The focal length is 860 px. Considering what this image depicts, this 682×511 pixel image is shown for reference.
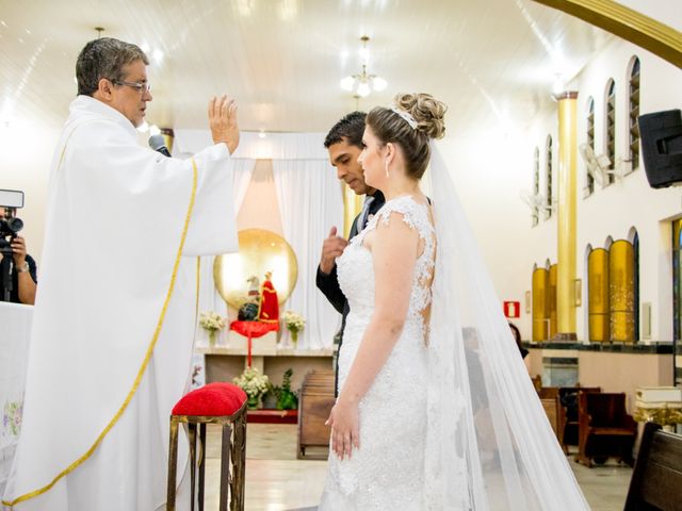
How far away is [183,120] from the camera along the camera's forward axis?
1612 cm

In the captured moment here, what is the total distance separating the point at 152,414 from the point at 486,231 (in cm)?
1478

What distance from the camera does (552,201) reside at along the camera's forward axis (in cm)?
1491

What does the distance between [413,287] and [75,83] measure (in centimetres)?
1206

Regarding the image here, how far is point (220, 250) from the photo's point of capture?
3260 mm

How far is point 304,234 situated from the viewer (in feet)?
56.0

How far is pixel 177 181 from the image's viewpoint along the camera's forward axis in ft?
10.5

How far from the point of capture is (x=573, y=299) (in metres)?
12.6

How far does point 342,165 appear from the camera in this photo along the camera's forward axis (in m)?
3.55

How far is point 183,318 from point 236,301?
13.4 meters

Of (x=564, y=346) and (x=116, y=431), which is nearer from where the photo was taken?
(x=116, y=431)

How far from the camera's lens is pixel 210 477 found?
706 cm

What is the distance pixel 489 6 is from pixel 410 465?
336 inches

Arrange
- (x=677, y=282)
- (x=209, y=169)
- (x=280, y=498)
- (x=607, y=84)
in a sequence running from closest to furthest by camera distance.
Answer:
1. (x=209, y=169)
2. (x=280, y=498)
3. (x=677, y=282)
4. (x=607, y=84)

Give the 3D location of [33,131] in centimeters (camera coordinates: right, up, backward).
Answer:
(-591, 239, -1650)

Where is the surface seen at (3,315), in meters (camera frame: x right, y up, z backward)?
(-1.36, -0.24, -3.47)

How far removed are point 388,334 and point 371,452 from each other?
388 millimetres

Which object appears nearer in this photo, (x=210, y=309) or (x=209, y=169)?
(x=209, y=169)

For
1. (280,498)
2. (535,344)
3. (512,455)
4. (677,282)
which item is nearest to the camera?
(512,455)

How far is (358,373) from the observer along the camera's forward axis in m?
2.70

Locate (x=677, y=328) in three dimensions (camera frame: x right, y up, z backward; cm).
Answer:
(350, -76, -893)

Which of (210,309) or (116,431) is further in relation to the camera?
(210,309)

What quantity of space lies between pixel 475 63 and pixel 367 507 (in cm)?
1068
